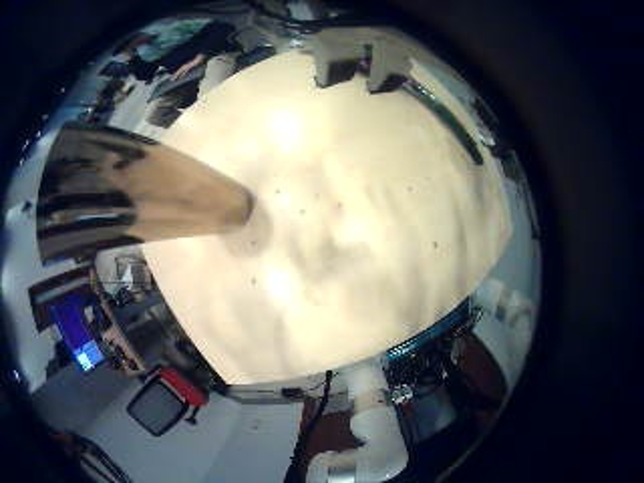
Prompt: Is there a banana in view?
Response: No, there isn't one.

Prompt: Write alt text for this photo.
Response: Fisheye view of a pale, bright surface with a shiny tapered object at left and a cluttered room around it.

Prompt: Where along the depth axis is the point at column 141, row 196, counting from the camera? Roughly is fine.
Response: Somewhere near 8 cm.

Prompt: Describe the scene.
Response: A fisheye view shows a large, pale, brightly lit surface with a few small dark specks on it. A shiny tapered object reaches in from the left, and pale rounded robot-like parts are near the bottom and right. Around the edges is a cluttered room with a blue screen and a red object with a dark, screen-like face.

